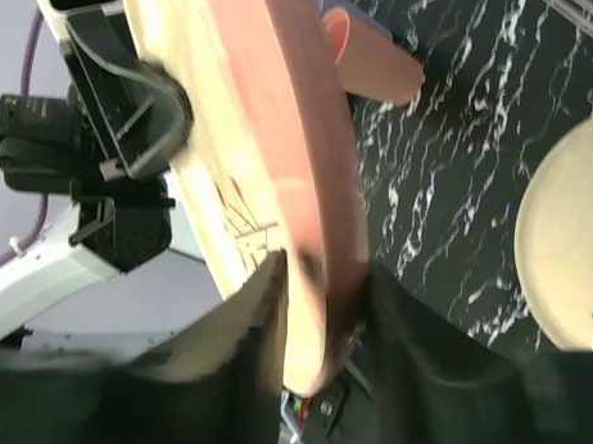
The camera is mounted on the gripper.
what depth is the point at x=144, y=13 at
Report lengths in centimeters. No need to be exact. Seen from the camera, the point at x=144, y=13 lies at a depth of 24 cm.
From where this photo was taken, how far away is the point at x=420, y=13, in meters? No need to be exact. The point at x=420, y=13 sits 0.64 m from the camera.
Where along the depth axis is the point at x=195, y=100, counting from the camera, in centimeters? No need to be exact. The point at x=195, y=100 is at a depth of 22 cm.
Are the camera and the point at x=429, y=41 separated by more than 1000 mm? Nope.
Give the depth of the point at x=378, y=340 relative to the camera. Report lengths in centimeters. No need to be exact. The range from the camera to the point at x=378, y=340 is 10 cm.
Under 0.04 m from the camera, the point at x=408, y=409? Nope.
